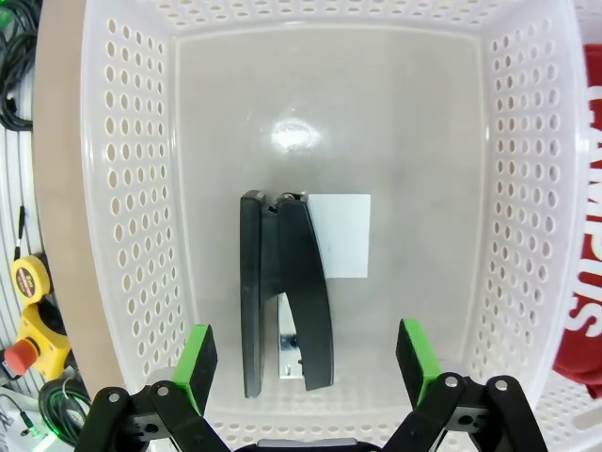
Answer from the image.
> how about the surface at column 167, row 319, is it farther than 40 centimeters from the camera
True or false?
false
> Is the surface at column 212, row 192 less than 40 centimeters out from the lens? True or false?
true
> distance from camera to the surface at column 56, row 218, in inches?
8.1 inches
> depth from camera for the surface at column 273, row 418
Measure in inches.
8.8 inches
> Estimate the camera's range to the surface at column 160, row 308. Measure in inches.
6.9 inches
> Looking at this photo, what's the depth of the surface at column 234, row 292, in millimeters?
208 millimeters
